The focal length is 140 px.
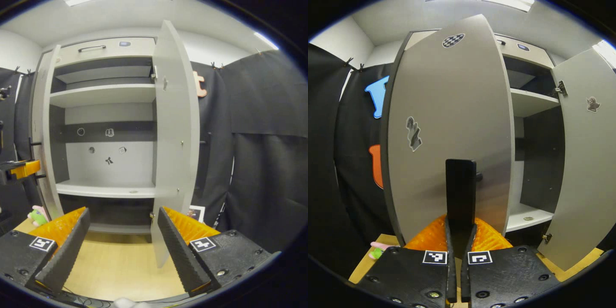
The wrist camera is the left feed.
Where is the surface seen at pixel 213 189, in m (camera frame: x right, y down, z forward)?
(0.541, 0.340, 1.107)

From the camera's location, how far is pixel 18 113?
64.0 centimetres

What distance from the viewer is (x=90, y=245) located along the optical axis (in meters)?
0.54

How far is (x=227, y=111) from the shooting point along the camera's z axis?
1012mm

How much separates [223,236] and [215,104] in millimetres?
1169

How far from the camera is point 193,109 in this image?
0.19 meters

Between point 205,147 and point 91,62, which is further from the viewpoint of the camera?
point 205,147

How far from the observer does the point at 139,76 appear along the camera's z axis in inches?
25.31

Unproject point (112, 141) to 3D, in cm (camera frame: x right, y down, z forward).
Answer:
(-22.8, -7.8, 73.6)

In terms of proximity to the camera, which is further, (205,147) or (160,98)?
(205,147)

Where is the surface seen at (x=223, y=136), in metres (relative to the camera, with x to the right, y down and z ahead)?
(0.589, -0.161, 1.037)

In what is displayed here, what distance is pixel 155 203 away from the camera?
0.50m

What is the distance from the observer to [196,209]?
0.77 meters

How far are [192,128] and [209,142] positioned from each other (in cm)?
91.9

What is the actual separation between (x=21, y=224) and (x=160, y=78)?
42.55 inches

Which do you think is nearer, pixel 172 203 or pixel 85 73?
pixel 172 203

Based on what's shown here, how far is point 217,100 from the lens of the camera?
1.00 metres

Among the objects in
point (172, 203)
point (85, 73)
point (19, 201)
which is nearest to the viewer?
point (172, 203)

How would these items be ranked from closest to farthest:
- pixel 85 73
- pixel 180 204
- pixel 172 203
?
pixel 180 204 < pixel 172 203 < pixel 85 73

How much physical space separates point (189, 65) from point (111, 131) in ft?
2.03

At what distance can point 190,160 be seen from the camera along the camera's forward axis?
208 millimetres

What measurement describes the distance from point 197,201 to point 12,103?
5.923 ft

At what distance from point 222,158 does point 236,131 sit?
0.29m
